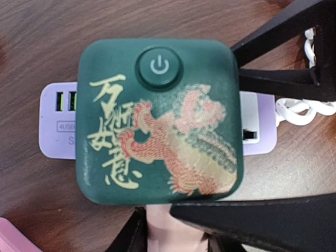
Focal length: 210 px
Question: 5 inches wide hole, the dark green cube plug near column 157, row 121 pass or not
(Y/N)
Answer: Y.

